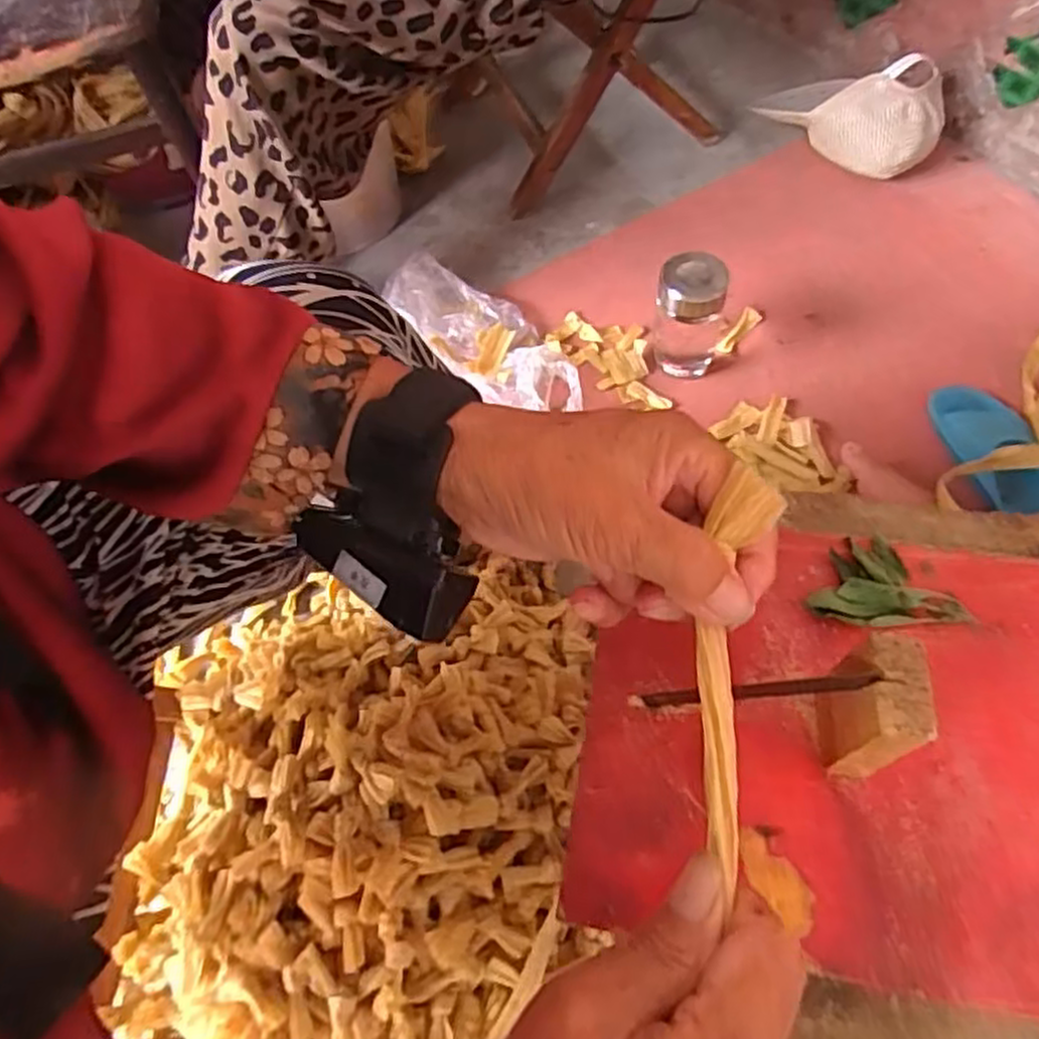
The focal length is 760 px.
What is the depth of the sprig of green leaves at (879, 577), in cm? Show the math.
Edge pixels: (808, 609), (968, 610)
Actual span: about 7.0 cm
Span in pixels = sqrt((968 - 808)^2 + (610 - 609)^2) = 160 px
Distance = focal length * actual span / span in pixels = 760 * 7.0 / 160 = 33.2 cm
